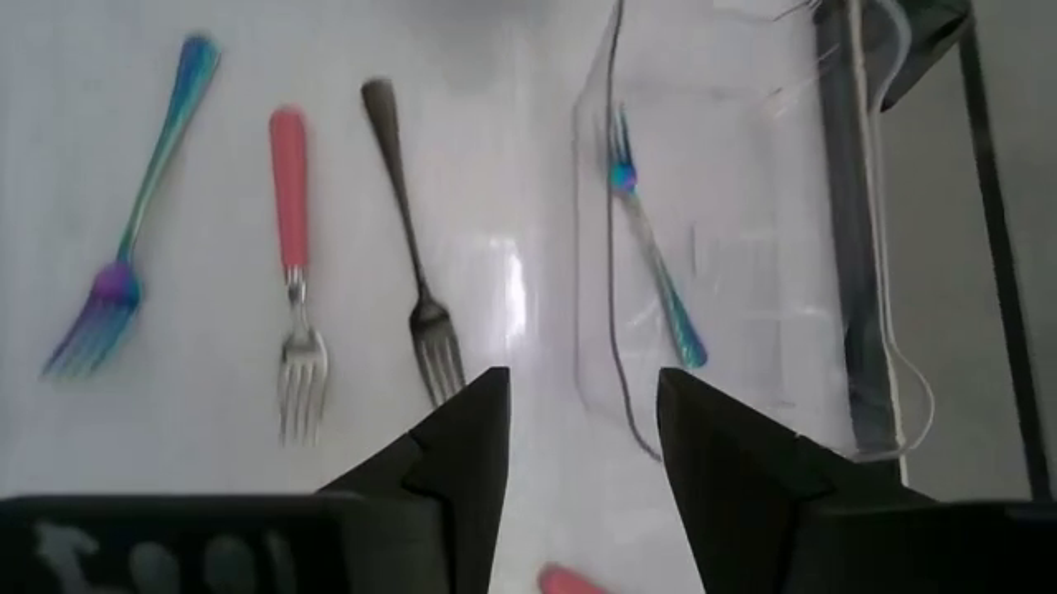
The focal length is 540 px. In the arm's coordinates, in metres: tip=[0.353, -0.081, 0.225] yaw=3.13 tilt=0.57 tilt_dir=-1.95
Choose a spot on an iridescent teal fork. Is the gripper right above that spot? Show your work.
Iridescent teal fork: pixel (90, 340)
Where the gripper would land: (469, 392)
Offset right in the picture ≈ -0.202 m
Offset up in the picture ≈ 0.027 m
Picture right, in the arm's axes = (cos(yaw), sin(yaw)) = (cos(3.13), sin(3.13)) = (-1.000, 0.012)
Picture up, in the arm's axes = (-sin(yaw), cos(yaw)) = (-0.012, -1.000)
Move = offset right × picture right + offset up × picture up = -0.202 × (-1.000, 0.012) + 0.027 × (-0.012, -1.000) = (0.202, -0.029) m
New position = tip + move = (0.353, -0.081) + (0.202, -0.029) = (0.555, -0.110) m
Distance to move = √(0.202² + (-0.029)²) = 0.204 m
Lined up (within 0.02 m)? 0.204 ≥ 0.02, so no
